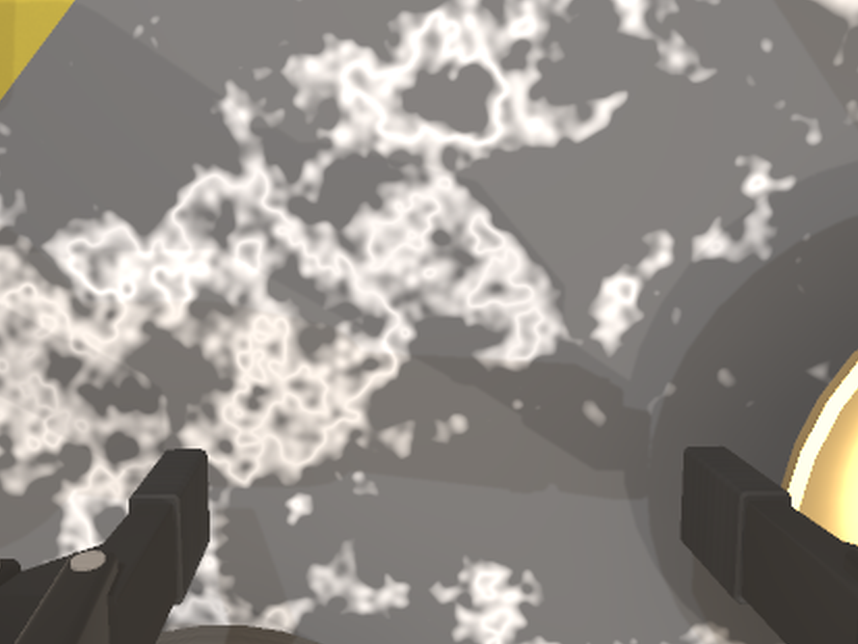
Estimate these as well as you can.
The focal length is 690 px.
left/right distance from the fingertips to pixel [603, 52]
A rough figure will do. Reply in plain English. -> About 3 cm right.
Give the distance from the end effector fingertips to pixel [682, 75]. A rough figure will do. Reply in plain English. -> The gap is 10 cm.
Gripper frame: pixel [603, 52]'s up/down offset from the tool axis? A rough figure will do. Reply in plain English. -> Roughly 9 cm up.
Question for the scene: gripper goes 3.2 cm ahead in its facing direction — is pixel [603, 52] still beyond it? -> no
